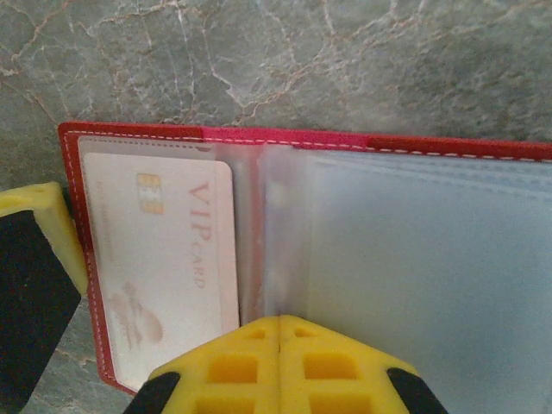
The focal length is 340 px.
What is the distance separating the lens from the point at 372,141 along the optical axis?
0.07m

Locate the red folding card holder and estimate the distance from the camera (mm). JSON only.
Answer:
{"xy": [260, 135], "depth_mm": 84}

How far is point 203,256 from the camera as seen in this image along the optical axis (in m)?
0.10

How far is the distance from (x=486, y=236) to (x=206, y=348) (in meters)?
0.06

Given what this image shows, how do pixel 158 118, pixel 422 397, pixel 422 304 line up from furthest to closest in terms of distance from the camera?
pixel 158 118 > pixel 422 304 > pixel 422 397

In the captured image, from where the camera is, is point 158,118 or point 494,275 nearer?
point 494,275

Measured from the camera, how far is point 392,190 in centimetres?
7.2

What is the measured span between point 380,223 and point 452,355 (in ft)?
0.11

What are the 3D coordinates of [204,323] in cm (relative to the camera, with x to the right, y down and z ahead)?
(-2.3, 3.7, 10.5)

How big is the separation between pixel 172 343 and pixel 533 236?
107 millimetres

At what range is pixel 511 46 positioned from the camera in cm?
5.9

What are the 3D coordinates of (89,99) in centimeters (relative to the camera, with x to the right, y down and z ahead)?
(-6.1, -3.4, 10.7)

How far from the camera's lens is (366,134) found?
0.07m

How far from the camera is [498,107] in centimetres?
6.2

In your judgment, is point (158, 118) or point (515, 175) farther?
point (158, 118)

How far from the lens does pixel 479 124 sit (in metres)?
0.06

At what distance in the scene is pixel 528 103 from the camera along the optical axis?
0.198 ft
